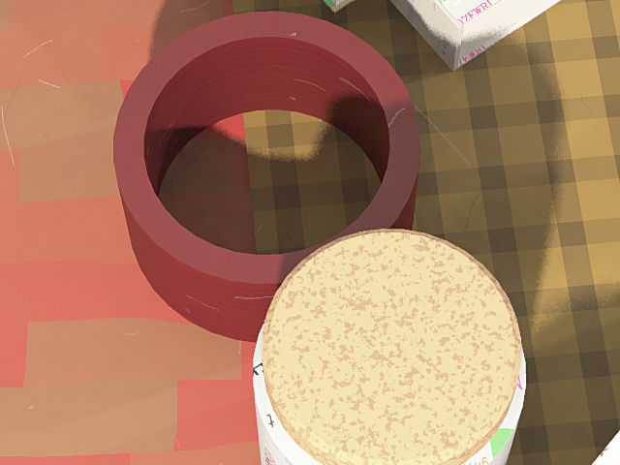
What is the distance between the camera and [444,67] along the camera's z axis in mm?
640

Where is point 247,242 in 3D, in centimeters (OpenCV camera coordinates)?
(-2.1, 0.3, 61.5)

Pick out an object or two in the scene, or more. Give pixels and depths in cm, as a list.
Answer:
- jar [388, 357]: 48.3 cm

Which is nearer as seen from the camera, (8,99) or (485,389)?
(485,389)

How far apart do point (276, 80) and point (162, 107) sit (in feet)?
0.15

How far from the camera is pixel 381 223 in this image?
0.56 meters

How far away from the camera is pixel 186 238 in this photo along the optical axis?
560mm

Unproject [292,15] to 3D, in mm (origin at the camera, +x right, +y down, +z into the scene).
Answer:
(-6, -69, 593)

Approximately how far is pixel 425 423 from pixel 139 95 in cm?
16.2

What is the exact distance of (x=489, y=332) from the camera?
0.49 meters

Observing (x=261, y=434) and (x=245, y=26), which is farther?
(x=245, y=26)

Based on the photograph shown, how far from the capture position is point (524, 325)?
0.60 metres

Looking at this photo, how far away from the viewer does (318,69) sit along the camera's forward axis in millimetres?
601

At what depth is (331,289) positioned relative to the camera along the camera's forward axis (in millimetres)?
492

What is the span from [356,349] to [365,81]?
0.13 metres

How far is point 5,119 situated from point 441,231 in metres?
0.15

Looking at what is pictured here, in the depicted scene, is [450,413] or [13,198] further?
[13,198]

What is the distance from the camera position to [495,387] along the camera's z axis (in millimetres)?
480
